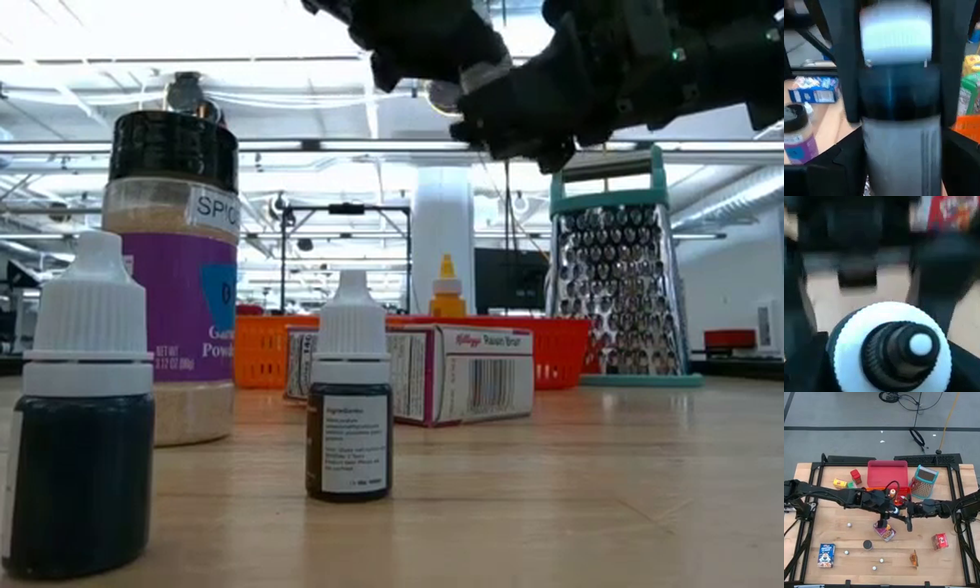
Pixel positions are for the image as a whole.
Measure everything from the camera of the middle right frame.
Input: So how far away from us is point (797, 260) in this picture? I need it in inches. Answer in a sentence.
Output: Along the camera's viewing axis, point (797, 260) is 5 in out.
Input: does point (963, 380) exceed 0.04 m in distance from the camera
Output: yes
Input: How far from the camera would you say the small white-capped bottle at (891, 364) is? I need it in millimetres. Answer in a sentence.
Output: The small white-capped bottle at (891, 364) is at a depth of 66 mm.
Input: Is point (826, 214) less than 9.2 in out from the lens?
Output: yes
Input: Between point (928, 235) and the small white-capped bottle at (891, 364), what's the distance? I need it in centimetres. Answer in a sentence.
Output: Going straight from point (928, 235) to the small white-capped bottle at (891, 364) covers 10 cm.
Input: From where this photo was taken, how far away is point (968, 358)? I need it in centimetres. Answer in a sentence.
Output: Point (968, 358) is at a depth of 9 cm.
